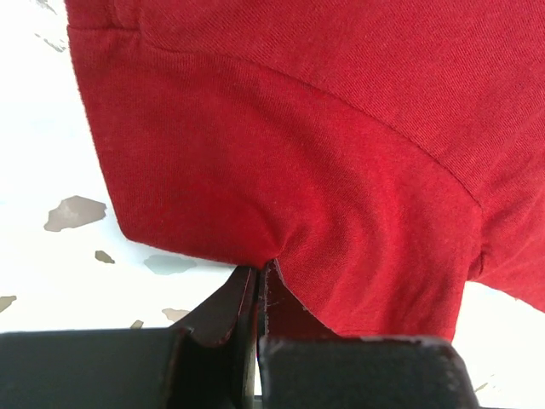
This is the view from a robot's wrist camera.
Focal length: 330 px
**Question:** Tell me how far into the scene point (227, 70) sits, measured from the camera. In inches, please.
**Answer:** 4.0 inches

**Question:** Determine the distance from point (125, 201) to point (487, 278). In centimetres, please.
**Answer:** 20.4 centimetres

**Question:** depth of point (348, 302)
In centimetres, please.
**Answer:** 17.7 centimetres

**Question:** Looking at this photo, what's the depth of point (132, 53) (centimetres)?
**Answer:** 9.3 centimetres

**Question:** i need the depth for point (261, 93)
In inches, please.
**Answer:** 4.2 inches

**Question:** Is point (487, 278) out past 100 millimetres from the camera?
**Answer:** yes

